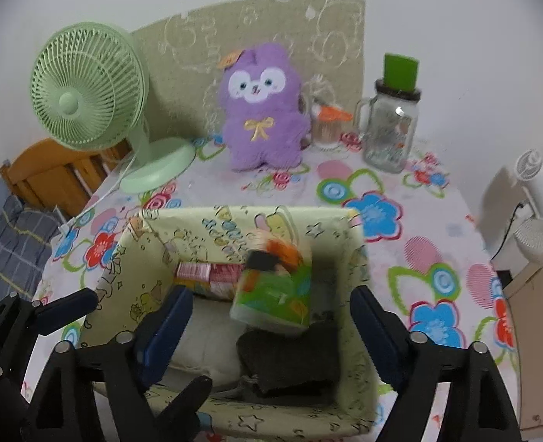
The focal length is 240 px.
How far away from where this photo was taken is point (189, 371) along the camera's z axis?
163 millimetres

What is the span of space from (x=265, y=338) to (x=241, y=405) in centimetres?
5.5

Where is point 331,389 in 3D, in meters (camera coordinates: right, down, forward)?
(0.043, 0.119, 0.134)

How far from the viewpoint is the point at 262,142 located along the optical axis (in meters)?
0.343

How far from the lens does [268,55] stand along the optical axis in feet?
1.067

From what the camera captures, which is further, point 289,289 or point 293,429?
point 289,289

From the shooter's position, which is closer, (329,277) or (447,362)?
(447,362)

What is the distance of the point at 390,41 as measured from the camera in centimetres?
29.4

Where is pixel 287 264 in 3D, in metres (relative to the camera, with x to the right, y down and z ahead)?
(0.012, 0.033, 0.180)

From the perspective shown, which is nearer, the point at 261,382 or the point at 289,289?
the point at 261,382

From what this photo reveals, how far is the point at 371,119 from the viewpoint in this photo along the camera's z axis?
0.316 metres

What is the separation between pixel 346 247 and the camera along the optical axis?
0.172 meters

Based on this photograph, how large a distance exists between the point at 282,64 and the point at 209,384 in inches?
15.97

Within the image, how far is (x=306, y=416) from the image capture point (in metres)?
0.095

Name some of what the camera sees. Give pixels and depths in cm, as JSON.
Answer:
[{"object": "flowered tablecloth", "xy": [427, 254], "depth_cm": 24.2}, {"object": "green-and-orange tissue pack", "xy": [273, 293], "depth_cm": 15.8}, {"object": "dark grey folded cloth", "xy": [292, 362], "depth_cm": 14.2}, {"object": "pale yellow cartoon-print fabric box", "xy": [242, 227], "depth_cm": 19.1}]

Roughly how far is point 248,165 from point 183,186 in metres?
0.115

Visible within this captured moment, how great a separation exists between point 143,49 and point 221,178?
336 millimetres

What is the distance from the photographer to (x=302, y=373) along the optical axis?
13.4 centimetres
